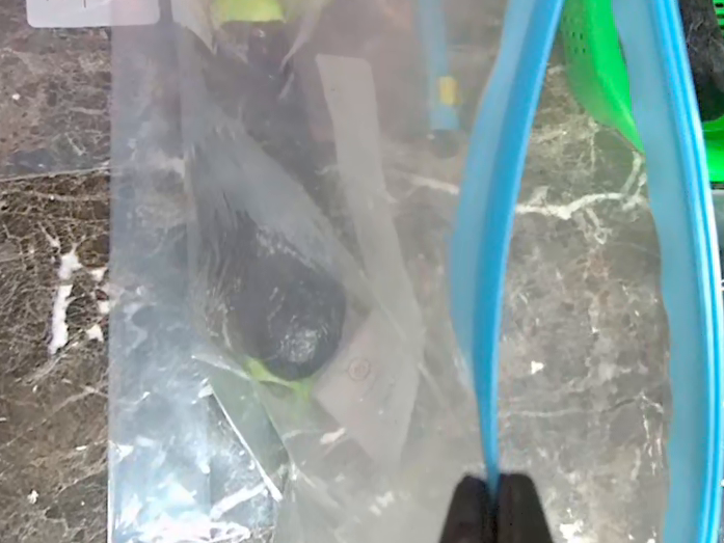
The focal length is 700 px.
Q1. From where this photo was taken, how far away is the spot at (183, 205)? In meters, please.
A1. about 0.34 m

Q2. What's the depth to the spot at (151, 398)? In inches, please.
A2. about 14 in

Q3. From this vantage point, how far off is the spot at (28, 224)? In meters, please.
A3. about 0.33 m

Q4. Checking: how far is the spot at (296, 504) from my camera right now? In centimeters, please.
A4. about 36 cm

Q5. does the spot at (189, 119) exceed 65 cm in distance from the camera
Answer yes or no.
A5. no

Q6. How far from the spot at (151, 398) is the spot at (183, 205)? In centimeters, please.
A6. about 8 cm

